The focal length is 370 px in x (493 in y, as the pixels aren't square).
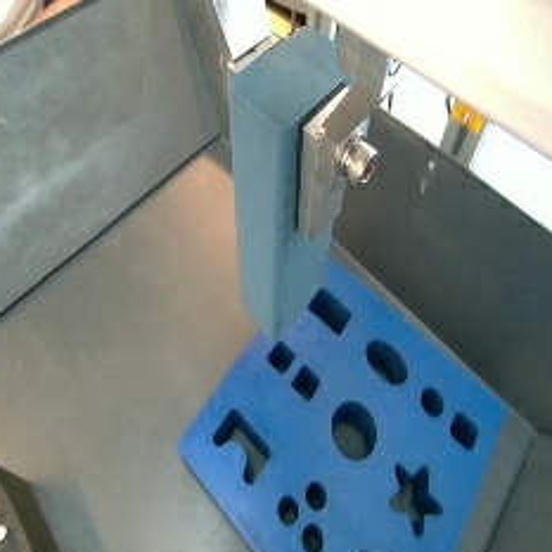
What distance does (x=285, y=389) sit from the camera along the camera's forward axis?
0.371 meters

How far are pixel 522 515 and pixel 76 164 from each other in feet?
1.908

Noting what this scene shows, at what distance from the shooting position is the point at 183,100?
553 millimetres

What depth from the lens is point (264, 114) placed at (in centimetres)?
11.1

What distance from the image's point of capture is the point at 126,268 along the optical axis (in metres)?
0.488

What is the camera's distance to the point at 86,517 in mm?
363

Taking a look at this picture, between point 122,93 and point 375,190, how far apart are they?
354 mm

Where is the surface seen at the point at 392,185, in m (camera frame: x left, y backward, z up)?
(-0.134, -0.430, 0.078)

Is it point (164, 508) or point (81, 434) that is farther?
point (81, 434)

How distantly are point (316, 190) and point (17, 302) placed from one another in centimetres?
48.7

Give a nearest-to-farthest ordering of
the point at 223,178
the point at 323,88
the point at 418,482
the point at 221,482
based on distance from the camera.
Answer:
the point at 323,88, the point at 221,482, the point at 418,482, the point at 223,178

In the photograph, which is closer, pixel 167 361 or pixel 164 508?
pixel 164 508

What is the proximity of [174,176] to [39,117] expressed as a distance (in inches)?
7.24

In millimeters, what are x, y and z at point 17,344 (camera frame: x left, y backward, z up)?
(314, -439, -63)

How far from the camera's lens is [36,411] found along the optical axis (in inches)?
15.99

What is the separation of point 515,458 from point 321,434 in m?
0.214

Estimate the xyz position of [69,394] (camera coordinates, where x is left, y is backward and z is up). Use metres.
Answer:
(0.235, -0.415, -0.102)

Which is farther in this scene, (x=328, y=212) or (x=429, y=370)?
(x=429, y=370)

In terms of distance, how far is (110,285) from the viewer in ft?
1.566

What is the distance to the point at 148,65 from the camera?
512 millimetres

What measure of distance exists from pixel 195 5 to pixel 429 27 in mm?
520

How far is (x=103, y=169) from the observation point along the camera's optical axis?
1.633 ft

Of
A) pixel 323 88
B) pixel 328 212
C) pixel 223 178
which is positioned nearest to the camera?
pixel 323 88
